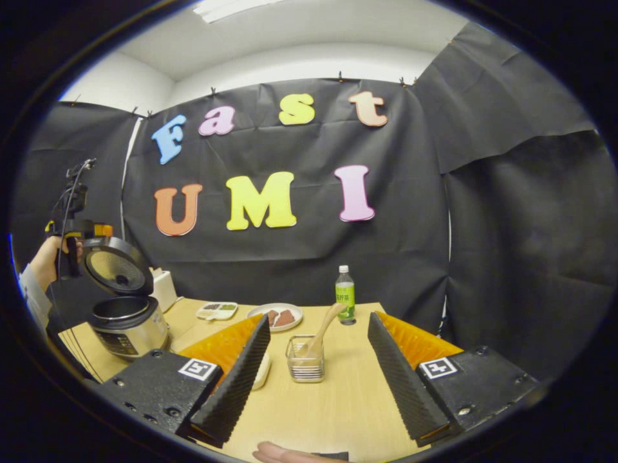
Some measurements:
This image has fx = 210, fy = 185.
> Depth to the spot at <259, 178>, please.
40.3in
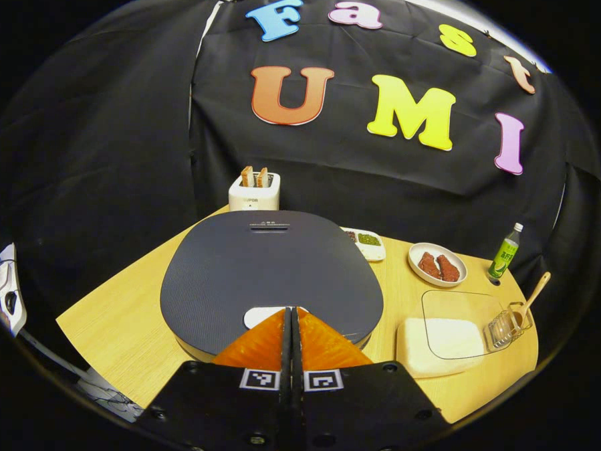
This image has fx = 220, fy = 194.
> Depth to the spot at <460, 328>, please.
10.8in
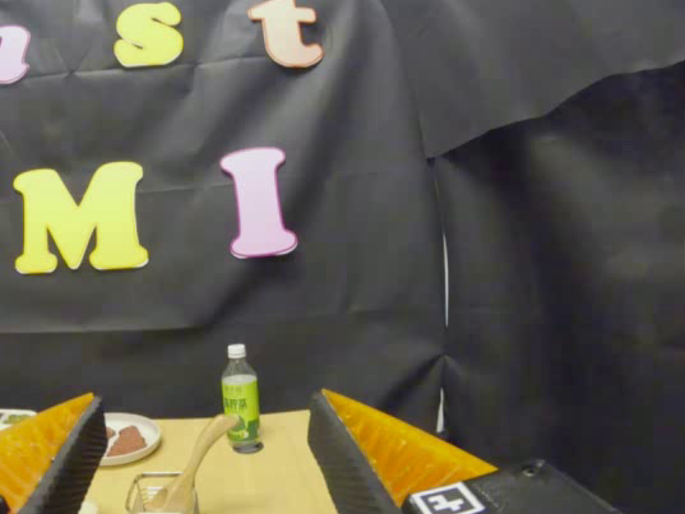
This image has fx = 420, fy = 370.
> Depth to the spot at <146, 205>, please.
37.1in
